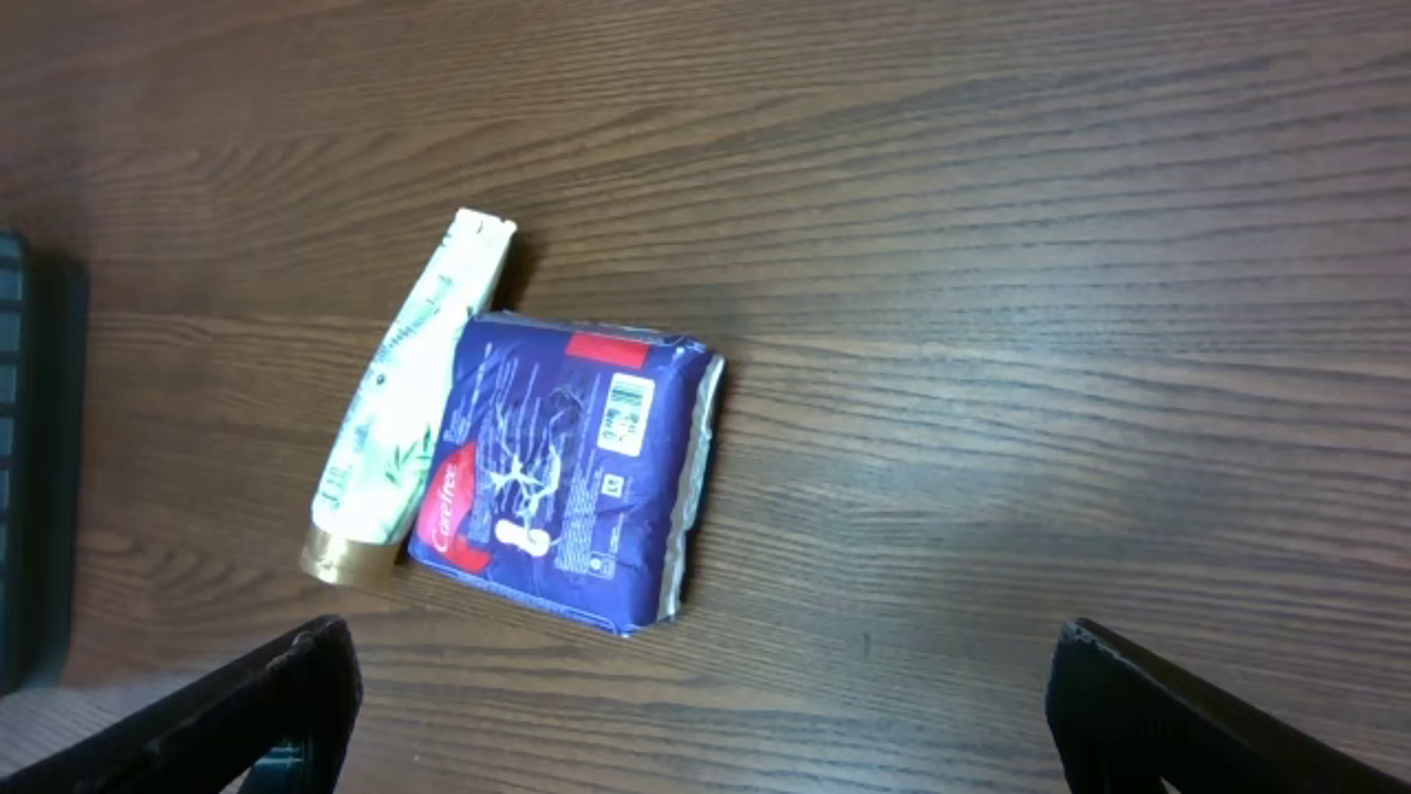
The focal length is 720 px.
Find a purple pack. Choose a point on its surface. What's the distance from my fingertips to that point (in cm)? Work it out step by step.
Where the fingertips would meet: pixel (697, 656), depth ≈ 9.5 cm
Purple pack: pixel (556, 519), depth ≈ 30.7 cm
Ahead = object depth − fingertip depth = 30.7 − 9.5 = 21.2 cm
Right of the fingertips ≈ -6.1 cm
Down from the fingertips ≈ 1.9 cm
Straight-line distance = √(ahead² + right² + down²) = √(21.2² + (-6.1)² + 1.9²) = 22.1 cm
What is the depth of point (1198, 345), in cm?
27.8
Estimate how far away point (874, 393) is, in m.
0.322
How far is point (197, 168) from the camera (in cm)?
51.3
